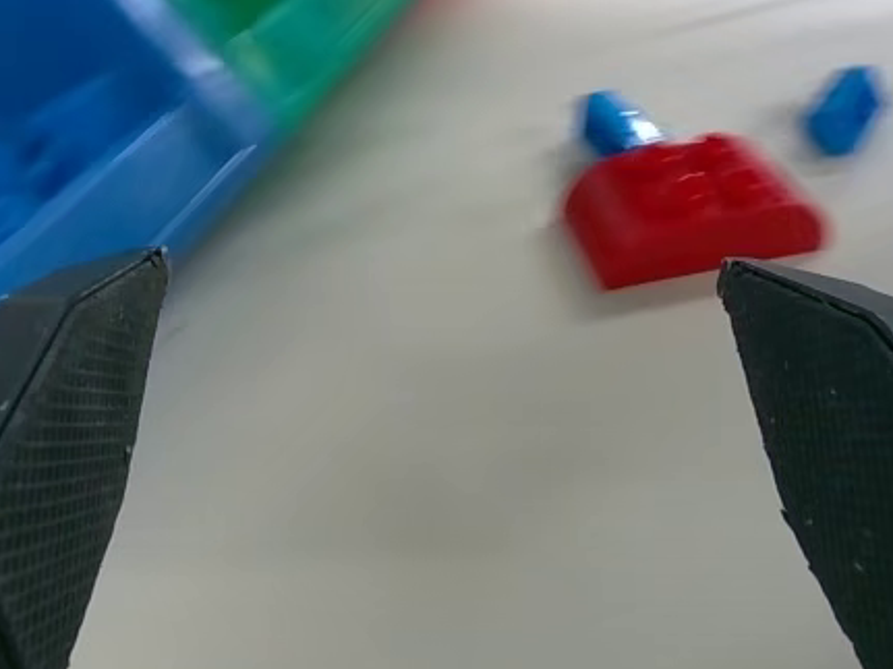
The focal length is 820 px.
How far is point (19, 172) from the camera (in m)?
0.221
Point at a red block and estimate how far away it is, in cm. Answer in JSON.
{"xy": [659, 212], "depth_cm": 21.1}
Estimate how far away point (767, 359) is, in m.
0.090
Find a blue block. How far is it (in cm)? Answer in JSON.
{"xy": [838, 123], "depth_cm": 24.9}
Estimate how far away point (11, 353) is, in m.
0.068
